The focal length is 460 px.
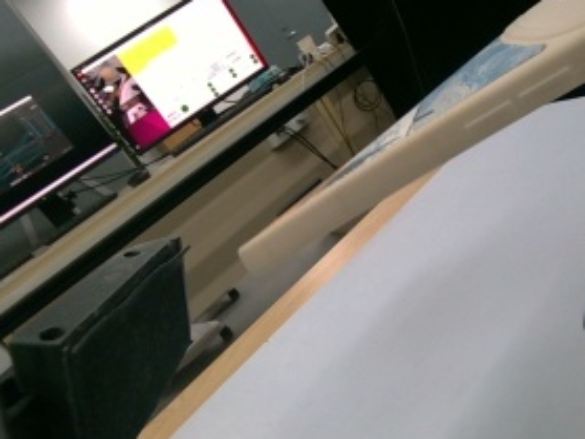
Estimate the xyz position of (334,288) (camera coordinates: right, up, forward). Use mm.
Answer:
(41, -67, 439)

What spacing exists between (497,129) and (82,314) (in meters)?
0.10

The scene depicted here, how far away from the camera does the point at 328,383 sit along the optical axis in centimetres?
32.7

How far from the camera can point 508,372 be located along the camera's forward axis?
240mm

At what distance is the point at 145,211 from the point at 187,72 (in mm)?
821

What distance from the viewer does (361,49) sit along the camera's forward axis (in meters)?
1.30

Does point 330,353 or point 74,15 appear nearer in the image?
point 330,353

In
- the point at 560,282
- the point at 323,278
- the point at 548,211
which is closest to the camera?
the point at 560,282

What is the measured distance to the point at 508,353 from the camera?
0.822 feet

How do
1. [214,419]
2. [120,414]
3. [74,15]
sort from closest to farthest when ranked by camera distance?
[120,414] < [214,419] < [74,15]

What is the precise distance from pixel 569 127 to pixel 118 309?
468 mm

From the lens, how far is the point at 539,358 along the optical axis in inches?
9.24

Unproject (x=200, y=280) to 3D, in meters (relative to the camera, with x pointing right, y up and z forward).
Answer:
(-0.286, -0.192, 1.467)

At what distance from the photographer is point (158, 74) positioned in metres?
1.69

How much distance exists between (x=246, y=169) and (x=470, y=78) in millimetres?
1392

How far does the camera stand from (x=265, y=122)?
3.906 ft

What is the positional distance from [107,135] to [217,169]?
2.369 feet

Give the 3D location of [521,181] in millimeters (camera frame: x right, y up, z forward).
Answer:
(207, 34, 393)

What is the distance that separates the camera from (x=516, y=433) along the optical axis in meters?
0.21

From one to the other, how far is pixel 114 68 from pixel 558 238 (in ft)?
5.44

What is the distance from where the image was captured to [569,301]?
254 millimetres

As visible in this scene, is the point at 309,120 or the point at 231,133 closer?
the point at 231,133

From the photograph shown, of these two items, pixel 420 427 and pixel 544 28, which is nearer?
pixel 544 28
